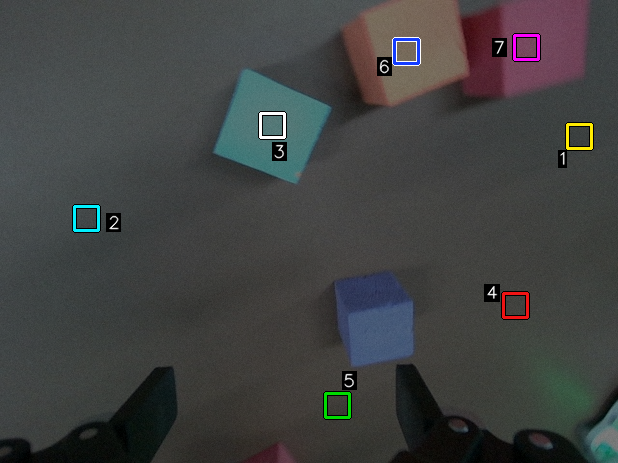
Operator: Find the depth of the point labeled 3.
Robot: 0.249m
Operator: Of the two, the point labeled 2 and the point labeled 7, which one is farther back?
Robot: The point labeled 2
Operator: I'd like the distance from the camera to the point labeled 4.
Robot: 0.411m
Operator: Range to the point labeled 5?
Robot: 0.435m
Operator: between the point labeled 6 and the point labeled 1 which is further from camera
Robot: The point labeled 1
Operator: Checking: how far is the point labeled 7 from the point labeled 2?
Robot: 0.360m
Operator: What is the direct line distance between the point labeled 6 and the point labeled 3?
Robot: 0.098m
